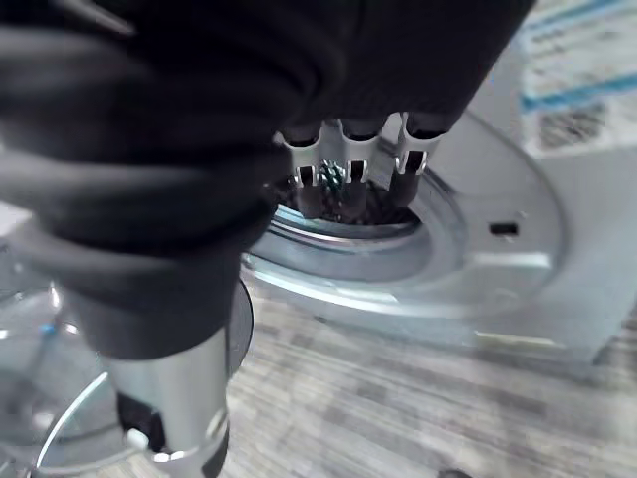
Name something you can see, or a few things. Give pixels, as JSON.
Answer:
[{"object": "drum", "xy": [383, 211]}]

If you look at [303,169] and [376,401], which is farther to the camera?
[376,401]

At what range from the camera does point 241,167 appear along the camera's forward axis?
0.199 feet

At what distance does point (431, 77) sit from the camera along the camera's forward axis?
73 mm

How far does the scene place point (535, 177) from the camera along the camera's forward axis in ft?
0.687

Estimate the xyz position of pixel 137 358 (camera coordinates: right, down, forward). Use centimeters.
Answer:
(-3.9, 2.5, 7.4)

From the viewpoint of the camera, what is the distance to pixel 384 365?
0.691m

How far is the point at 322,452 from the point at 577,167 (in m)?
0.699

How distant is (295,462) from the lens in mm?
709

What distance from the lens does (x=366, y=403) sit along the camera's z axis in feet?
2.219

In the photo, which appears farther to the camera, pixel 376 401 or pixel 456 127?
pixel 376 401

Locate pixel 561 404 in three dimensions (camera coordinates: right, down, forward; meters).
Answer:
(0.405, 0.237, 0.492)

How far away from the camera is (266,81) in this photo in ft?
0.177

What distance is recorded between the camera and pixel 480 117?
0.611 ft

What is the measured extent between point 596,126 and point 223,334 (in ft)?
0.708

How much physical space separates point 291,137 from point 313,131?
0.035 feet

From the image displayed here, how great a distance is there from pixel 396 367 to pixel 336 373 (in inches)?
5.90

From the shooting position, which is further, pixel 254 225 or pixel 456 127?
pixel 456 127
